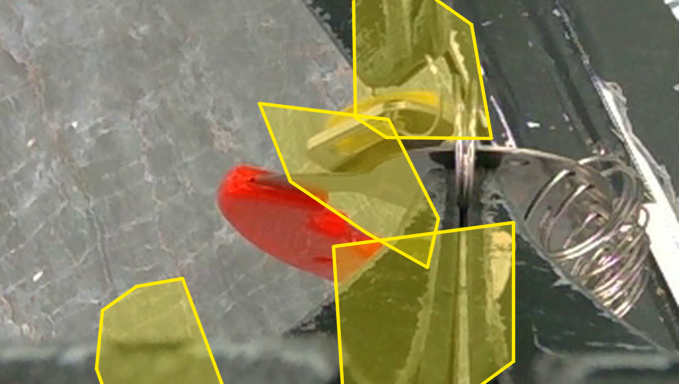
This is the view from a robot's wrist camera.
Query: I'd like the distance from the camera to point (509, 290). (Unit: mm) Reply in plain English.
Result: The camera is 93 millimeters from point (509, 290).
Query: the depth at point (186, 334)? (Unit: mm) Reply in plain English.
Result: Its depth is about 418 millimeters.
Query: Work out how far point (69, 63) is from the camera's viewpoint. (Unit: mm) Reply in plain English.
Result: Roughly 483 millimeters from the viewpoint.
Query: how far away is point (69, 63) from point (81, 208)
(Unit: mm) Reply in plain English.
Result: The distance is about 85 millimeters.
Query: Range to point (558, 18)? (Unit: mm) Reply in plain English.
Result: Roughly 421 millimeters from the viewpoint.
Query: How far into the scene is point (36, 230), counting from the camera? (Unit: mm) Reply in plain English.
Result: Estimated at 455 millimeters.
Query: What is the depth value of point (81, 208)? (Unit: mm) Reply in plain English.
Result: Looks like 452 millimeters.
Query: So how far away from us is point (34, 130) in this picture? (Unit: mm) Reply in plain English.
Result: About 474 millimeters.
